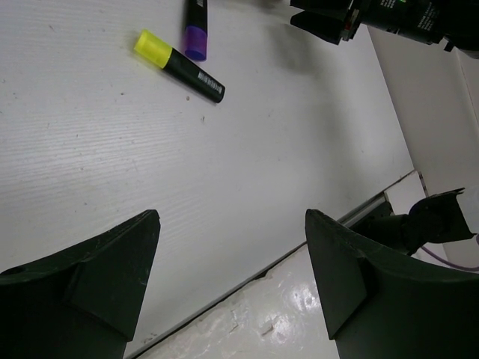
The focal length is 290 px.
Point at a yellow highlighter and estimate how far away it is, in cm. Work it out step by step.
Location: (153, 48)
Opposite edges: (138, 39), (223, 95)
Size in pixels = √((223 - 138)² + (95 - 39)²) = 102 px
Real size ≈ 10.3 cm
Depth = focal length × real size / size in pixels = 290 × 10.3 / 102 = 29.3 cm
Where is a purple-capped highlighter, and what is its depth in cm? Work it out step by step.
Location: (195, 40)
Opposite edges: (185, 30), (206, 30)
Size in pixels = 206 - 185 = 21 px
Real size ≈ 2.5 cm
Depth = focal length × real size / size in pixels = 290 × 2.5 / 21 = 34.5 cm
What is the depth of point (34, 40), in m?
0.232
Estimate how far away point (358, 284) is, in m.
0.081
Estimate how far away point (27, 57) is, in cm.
22.6
